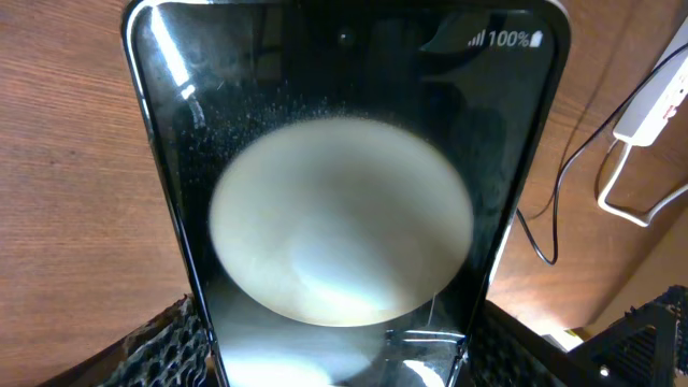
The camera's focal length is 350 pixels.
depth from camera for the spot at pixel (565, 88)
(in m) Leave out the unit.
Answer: 0.358
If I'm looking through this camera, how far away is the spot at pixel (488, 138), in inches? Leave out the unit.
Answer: 2.5
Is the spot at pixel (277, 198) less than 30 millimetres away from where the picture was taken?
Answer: No.
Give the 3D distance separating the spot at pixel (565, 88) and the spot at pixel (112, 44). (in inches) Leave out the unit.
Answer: 15.5
